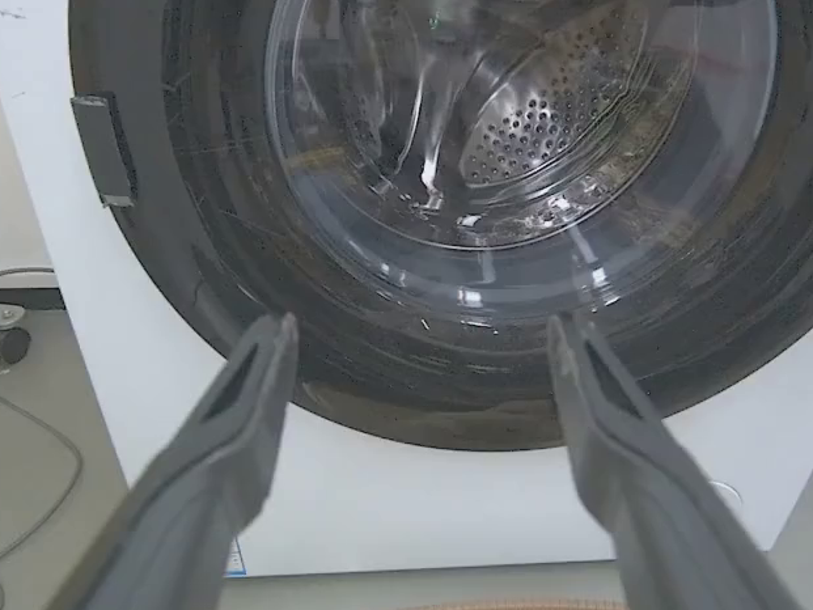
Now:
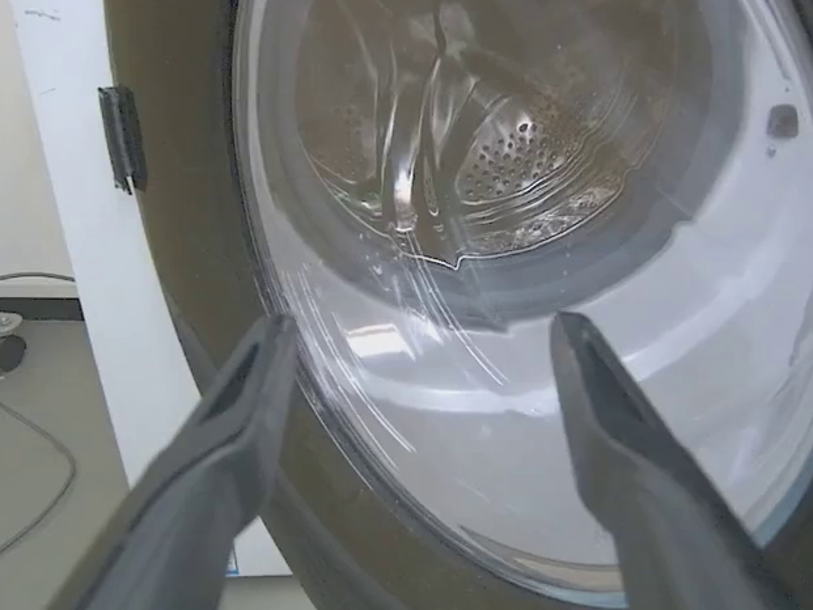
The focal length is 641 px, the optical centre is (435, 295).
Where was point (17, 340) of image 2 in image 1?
[21, 333]
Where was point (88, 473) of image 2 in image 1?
[93, 468]
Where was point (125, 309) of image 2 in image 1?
[113, 318]
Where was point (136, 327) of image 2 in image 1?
[127, 336]
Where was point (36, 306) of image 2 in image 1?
[39, 297]
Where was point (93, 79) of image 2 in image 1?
[62, 89]
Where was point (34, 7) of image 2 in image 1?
out of view
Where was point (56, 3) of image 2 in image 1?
[20, 0]
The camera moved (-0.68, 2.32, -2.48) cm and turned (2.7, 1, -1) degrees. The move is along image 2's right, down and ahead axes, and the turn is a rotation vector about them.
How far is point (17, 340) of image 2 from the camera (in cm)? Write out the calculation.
In image 1: (21, 333)
Lens distortion: small
Corrected for the turn = (21, 333) rotated by (-2.7, -1, 1) degrees = (3, 357)
Parallax in y = 357 - 340 = 17 px
Pixels from centre = 357 - 295 = 62 px
Depth = (focal length * move down - pixels from centre * move ahead) / parallax = (641 * 2.32 - 62 * (-2.48)) / 17 = (1487.12 - (-153.76)) / 17 = 1640.88 / 17 = 96.5 cm
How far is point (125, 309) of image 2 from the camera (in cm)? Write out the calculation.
In image 1: (113, 318)
Lens distortion: small
Corrected for the turn = (113, 318) rotated by (-2.7, -1, 1) degrees = (97, 343)
Parallax in y = 343 - 309 = 34 px
Pixels from centre = 343 - 295 = 48 px
Depth = (focal length * move down - pixels from centre * move ahead) / parallax = (641 * 2.32 - 48 * (-2.48)) / 34 = (1487.12 - (-119.04)) / 34 = 1606.16 / 34 = 47.2 cm
